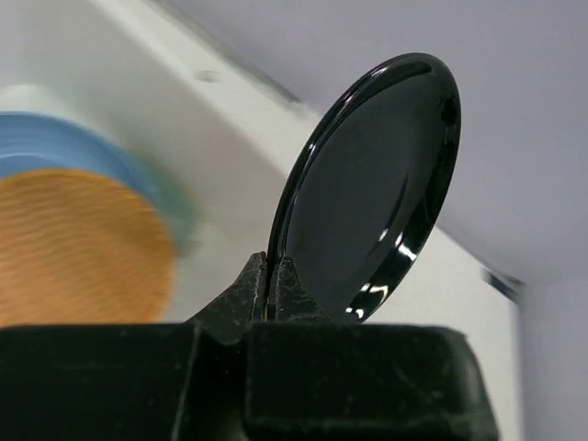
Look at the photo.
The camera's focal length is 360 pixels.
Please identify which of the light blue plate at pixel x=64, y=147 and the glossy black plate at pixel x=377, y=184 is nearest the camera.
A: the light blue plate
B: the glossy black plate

B

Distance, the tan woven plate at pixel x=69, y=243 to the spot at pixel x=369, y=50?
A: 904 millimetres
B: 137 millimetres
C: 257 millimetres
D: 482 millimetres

D

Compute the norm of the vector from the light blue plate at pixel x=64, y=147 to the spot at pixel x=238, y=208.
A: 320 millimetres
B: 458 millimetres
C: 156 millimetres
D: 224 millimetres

D

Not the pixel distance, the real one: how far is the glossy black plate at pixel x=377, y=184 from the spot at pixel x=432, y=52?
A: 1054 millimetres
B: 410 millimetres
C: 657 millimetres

B

